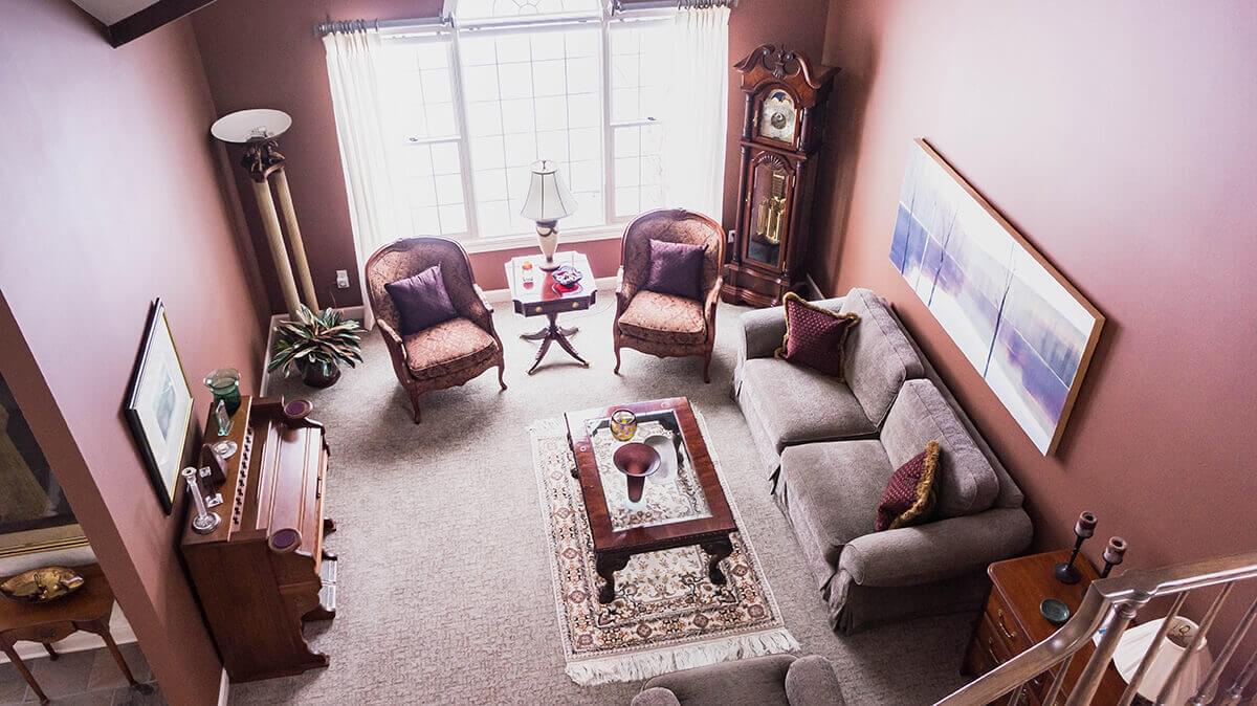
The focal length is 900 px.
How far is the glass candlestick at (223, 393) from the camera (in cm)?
454.7
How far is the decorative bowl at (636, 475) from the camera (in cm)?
480.5
